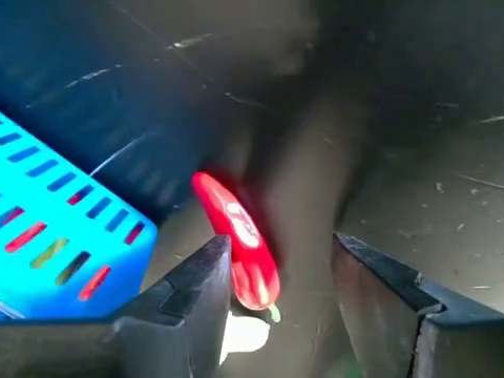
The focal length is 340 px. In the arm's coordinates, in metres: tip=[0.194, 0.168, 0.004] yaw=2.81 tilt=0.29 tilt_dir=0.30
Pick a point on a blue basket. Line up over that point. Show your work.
Blue basket: at (7, 210)
Where the gripper would land: (292, 223)
Error right in the picture ≈ -0.080 m
Error up in the picture ≈ 0.016 m
Picture right, in the arm's axes = (cos(yaw), sin(yaw)) = (cos(2.81), sin(2.81)) = (-0.946, 0.326)
Picture up, in the arm's axes = (-sin(yaw), cos(yaw)) = (-0.326, -0.946)
Move = error right * picture right + error up * picture up = -0.080 * (-0.946, 0.326) + 0.016 * (-0.326, -0.946) = (0.070, -0.041) m
New position = tip + move = (0.194, 0.168) + (0.070, -0.041) = (0.264, 0.127) m
Length of the move = sqrt(0.070^2 + (-0.041)^2) = 0.081 m
Lined up before the move (within 0.02 m)? 0.081 >= 0.02, so no
